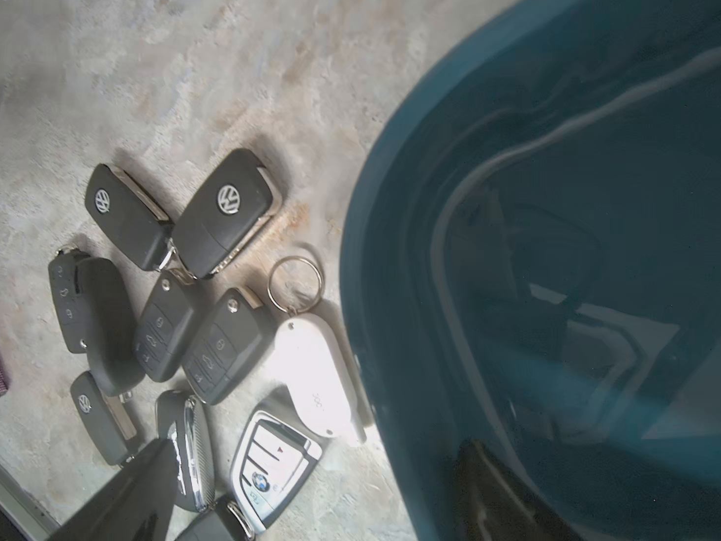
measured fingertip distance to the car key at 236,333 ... 8.4 centimeters
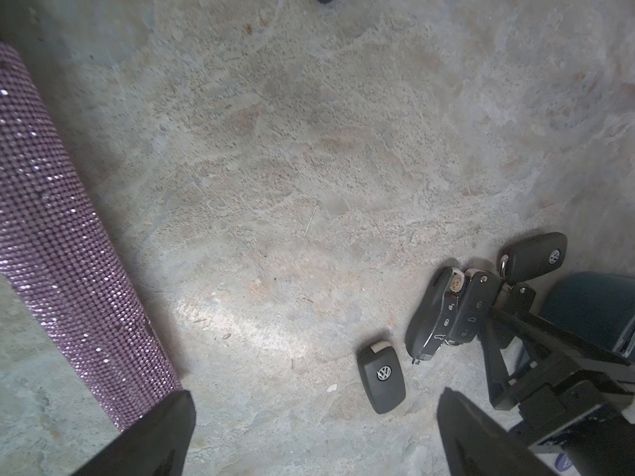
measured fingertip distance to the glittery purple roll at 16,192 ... 13.6 centimeters
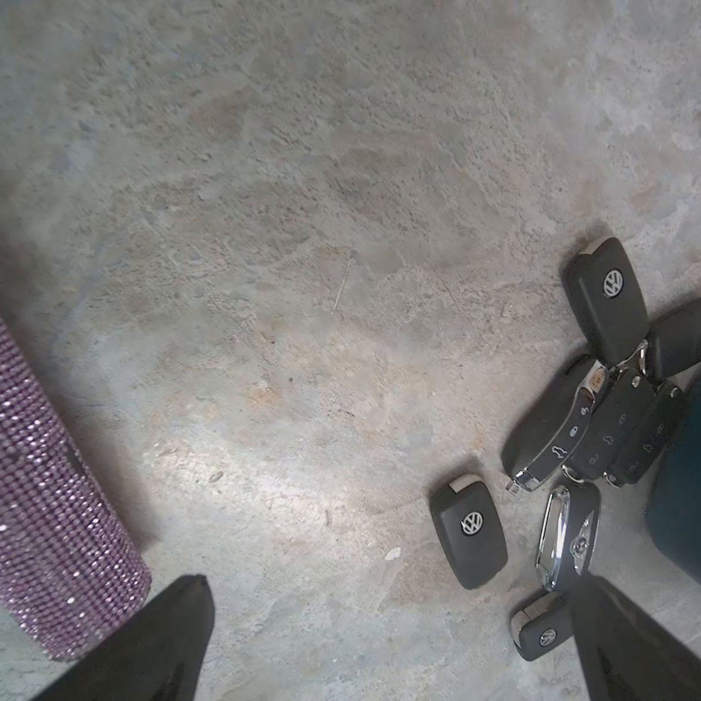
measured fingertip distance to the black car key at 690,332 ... 22.5 centimeters
